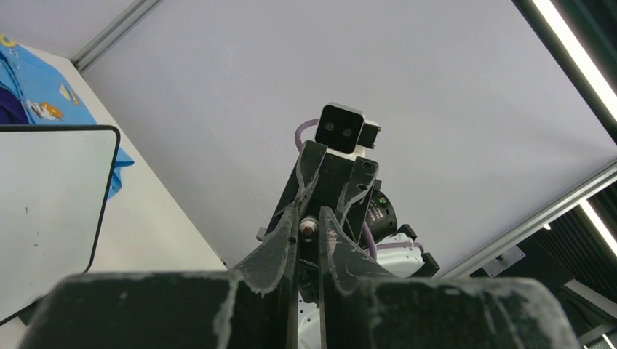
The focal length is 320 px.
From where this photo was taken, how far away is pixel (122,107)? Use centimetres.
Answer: Around 82.9 centimetres.
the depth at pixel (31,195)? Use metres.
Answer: That's 0.296 metres.
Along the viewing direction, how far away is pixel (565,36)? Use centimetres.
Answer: 204.7 centimetres.
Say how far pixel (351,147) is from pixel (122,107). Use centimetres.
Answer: approx 76.9 centimetres
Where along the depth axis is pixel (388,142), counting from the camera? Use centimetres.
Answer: Close to 78.4 centimetres.
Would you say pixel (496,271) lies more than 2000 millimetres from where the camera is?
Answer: No.
